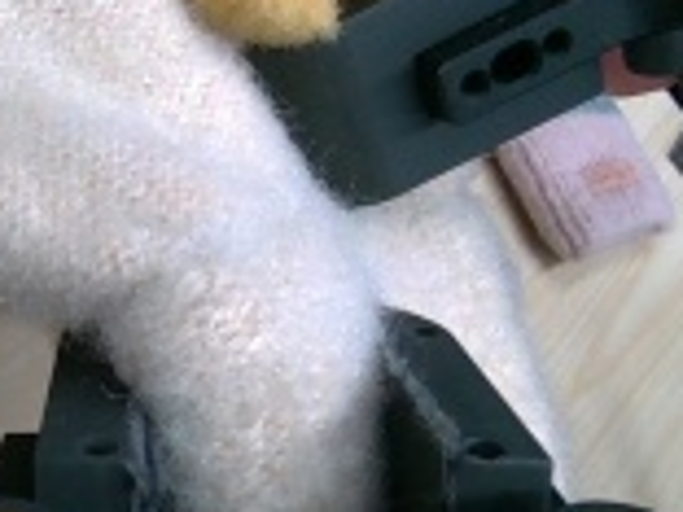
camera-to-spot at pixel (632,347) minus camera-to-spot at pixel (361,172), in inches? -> 10.1
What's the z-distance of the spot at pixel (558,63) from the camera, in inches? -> 4.4
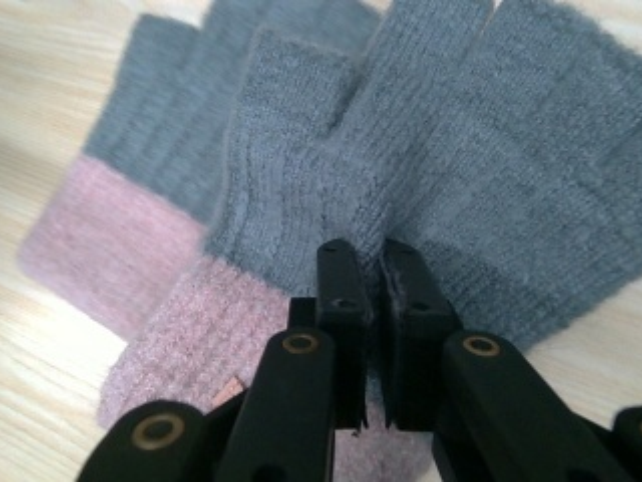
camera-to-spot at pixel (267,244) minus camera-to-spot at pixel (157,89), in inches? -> -3.1
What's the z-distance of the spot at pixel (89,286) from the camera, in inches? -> 6.3
